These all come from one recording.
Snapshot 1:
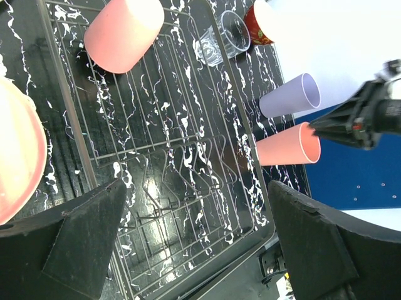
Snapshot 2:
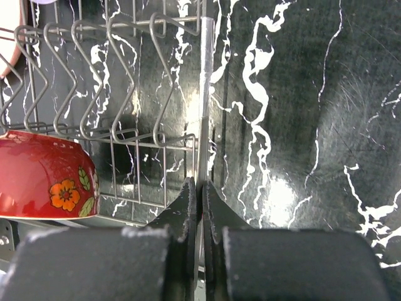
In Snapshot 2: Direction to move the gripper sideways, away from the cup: right.
